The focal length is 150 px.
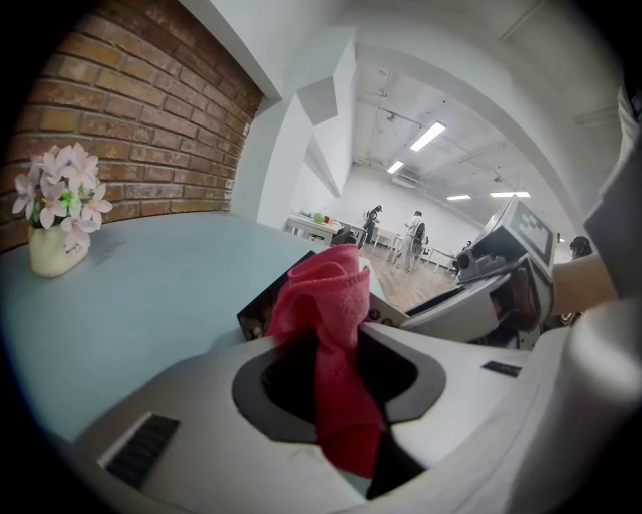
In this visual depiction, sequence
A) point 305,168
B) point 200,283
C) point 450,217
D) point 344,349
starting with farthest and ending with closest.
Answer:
point 450,217 > point 305,168 > point 200,283 > point 344,349

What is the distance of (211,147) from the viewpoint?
0.47 m

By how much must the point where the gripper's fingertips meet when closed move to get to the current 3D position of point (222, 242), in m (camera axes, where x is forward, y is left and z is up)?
(0.253, 0.305, 0.078)

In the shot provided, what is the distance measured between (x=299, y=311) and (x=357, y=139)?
4.66 m

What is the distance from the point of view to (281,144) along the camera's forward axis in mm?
684

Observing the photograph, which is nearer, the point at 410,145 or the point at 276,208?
the point at 276,208

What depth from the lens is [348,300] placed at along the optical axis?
9.1 cm

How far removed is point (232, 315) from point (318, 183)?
2.48 metres

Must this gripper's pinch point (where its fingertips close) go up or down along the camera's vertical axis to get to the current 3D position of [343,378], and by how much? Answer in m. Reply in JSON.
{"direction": "down", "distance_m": 0.029}

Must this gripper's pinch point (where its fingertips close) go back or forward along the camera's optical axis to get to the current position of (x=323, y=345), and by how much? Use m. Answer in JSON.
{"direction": "back", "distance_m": 0.021}

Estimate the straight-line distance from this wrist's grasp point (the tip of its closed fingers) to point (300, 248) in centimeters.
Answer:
44.4

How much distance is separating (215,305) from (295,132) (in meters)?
0.98

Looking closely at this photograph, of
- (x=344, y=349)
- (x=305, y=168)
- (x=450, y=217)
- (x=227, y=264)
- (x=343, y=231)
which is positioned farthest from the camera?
(x=450, y=217)

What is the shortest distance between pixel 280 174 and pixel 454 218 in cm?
583.3

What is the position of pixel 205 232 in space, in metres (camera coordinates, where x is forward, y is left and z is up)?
(0.376, 0.375, 0.057)

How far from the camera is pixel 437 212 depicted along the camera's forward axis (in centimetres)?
437.7

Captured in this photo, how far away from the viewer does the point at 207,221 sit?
46.9cm

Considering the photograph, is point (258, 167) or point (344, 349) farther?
point (258, 167)

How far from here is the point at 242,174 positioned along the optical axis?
68.7 centimetres

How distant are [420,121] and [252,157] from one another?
316.8cm

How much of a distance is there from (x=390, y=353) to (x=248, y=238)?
50.3 centimetres

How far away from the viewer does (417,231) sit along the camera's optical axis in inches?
126.73

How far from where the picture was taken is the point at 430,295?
2376 mm

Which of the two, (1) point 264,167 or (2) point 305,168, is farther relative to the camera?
(2) point 305,168

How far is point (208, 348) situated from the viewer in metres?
0.12

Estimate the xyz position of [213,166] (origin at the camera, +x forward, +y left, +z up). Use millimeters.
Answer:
(525, 525, 382)

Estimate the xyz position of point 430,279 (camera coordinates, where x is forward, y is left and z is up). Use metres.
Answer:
(3.381, -2.533, -0.716)
